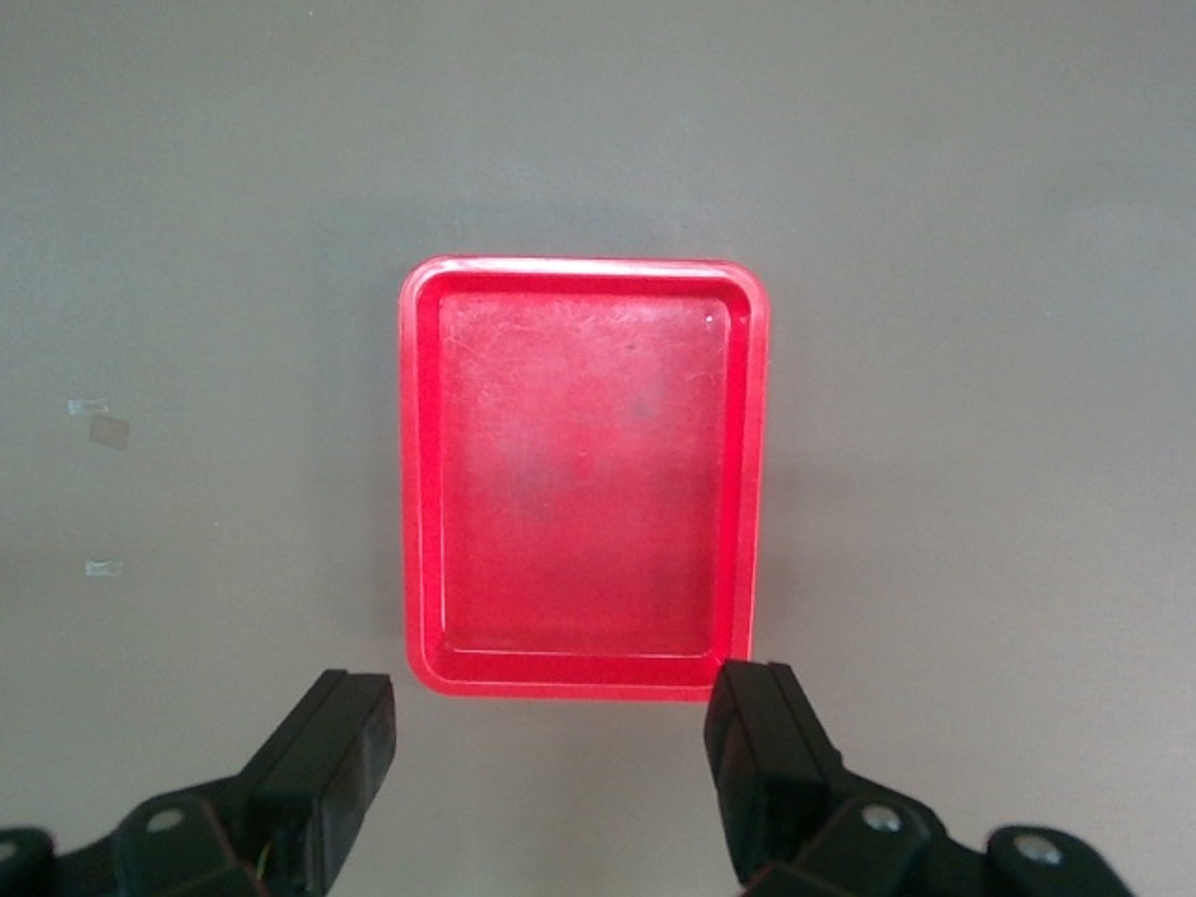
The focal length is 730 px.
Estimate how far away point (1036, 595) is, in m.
0.57
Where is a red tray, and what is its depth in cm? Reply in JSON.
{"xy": [583, 397], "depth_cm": 55.2}
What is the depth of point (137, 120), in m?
0.53
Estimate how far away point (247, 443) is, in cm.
56.2
